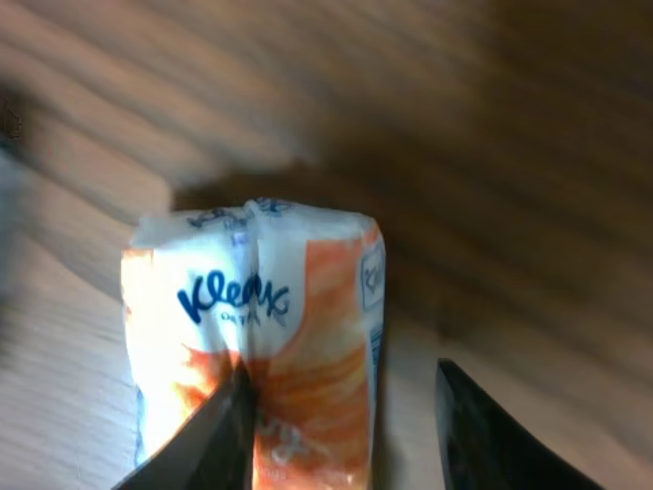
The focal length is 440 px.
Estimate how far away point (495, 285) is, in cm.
10.5
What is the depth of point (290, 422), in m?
0.09
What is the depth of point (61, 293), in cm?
11.0
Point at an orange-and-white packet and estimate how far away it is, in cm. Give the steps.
Position in the image: (252, 279)
Opposite edges: (128, 344), (380, 344)
Size in pixels = 380 − 128 = 252 px
True size ≈ 5.0 cm
Depth = focal length × true size ÷ size in pixels = 440 × 5.0 ÷ 252 = 8.7 cm
